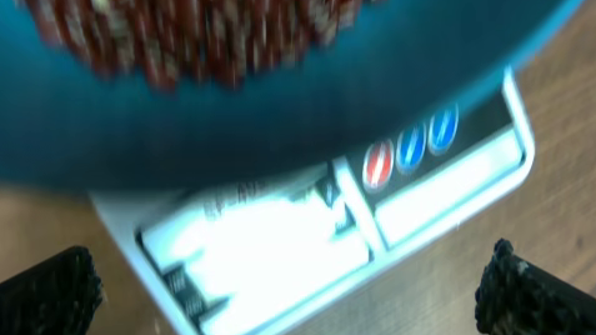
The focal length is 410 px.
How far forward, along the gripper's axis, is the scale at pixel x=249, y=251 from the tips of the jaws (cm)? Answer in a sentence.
The scale at pixel x=249, y=251 is 3.8cm ahead.

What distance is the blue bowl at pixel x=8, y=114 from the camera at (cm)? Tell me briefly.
Maybe 7.0cm.

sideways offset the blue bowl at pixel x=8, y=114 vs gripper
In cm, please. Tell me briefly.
From here, 4.9cm left.

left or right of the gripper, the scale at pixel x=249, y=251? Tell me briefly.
left

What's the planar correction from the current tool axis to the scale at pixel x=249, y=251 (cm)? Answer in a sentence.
Move the gripper 1.6cm left and 3.0cm down.

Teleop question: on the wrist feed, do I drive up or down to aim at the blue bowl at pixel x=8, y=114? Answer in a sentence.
Go up.

